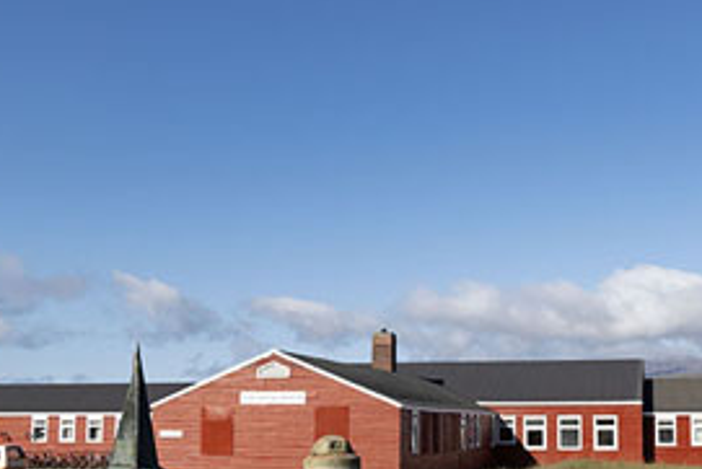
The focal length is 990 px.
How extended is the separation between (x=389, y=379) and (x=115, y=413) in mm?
21535

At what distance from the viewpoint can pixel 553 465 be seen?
4991 centimetres

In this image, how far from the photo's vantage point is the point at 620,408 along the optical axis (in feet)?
166

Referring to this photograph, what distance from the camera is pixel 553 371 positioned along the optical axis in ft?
182

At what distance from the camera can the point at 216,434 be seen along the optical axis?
1546 inches

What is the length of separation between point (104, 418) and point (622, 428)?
2997cm

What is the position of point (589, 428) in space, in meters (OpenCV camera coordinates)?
(12.65, 10.34, 50.92)

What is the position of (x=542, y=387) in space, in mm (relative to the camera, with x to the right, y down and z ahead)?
(10658, 8528, 53689)

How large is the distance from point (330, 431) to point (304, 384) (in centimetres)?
218

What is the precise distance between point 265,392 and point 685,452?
24351 mm

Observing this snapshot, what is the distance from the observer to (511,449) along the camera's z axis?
171 feet

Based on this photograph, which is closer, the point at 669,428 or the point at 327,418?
the point at 327,418

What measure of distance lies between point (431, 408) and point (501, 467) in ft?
40.9

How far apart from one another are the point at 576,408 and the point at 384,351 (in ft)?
37.5

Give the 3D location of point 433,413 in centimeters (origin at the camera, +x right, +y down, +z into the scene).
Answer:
(356, 769, 4160)

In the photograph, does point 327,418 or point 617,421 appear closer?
point 327,418

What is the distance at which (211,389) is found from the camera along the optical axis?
3975 cm

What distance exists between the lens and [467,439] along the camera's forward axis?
1853 inches

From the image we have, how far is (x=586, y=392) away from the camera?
52010 millimetres

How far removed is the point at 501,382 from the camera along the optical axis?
5549 cm
